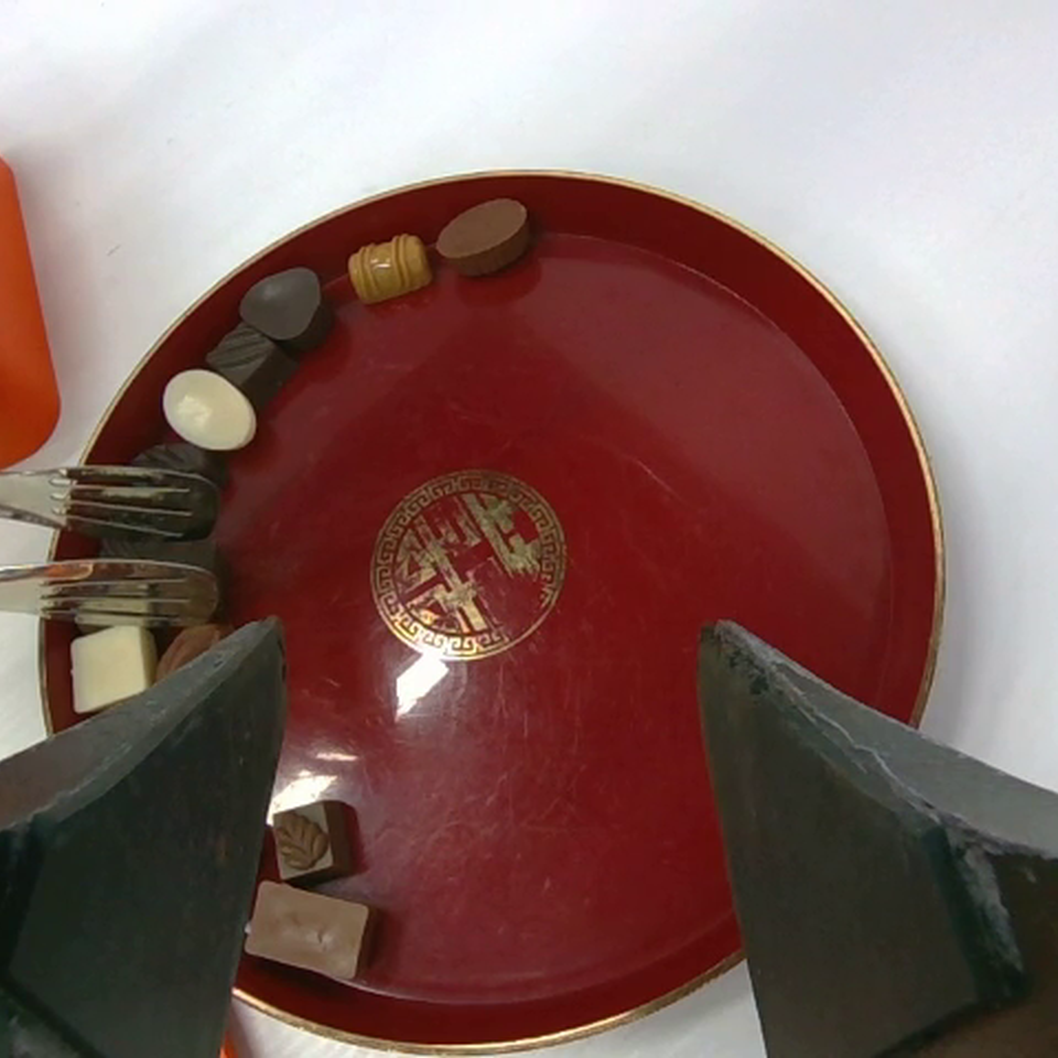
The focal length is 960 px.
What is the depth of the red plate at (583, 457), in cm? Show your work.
True size: about 29.6 cm
Edges: (429, 184), (659, 1003)
Size in pixels = sqrt((659 - 429)^2 + (1003 - 184)^2) = 851 px
Depth = focal length * true size / size in pixels = 960 * 29.6 / 851 = 33.4 cm
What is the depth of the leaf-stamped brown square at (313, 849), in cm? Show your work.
True size: about 2.2 cm
Edges: (307, 805), (318, 879)
Size in pixels = sqrt((318 - 307)^2 + (879 - 805)^2) = 75 px
Depth = focal length * true size / size in pixels = 960 * 2.2 / 75 = 28.2 cm
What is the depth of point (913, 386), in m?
0.326
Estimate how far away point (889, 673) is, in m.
0.284
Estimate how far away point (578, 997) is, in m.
0.268
